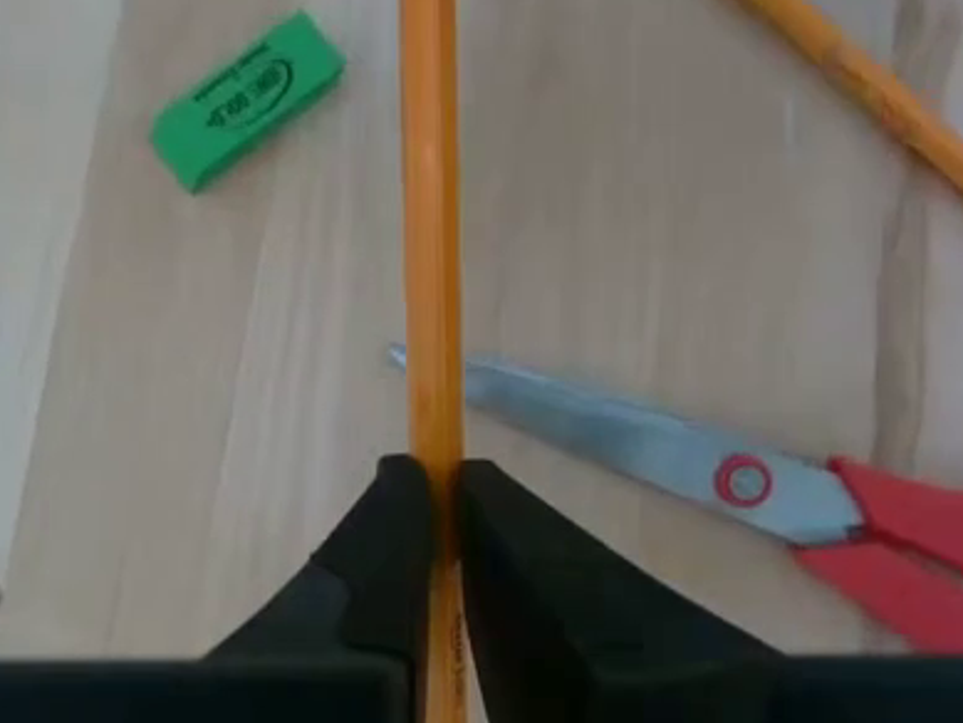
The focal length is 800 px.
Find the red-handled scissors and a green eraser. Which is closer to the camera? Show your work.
Red-handled scissors: at (857, 516), depth ~ 16.1 cm
Green eraser: at (263, 87), depth ~ 19.1 cm
Compare the depths: 16.1 < 19.1
Answer: red-handled scissors
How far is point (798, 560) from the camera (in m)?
0.162
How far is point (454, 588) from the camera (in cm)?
10.3
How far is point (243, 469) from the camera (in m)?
0.183
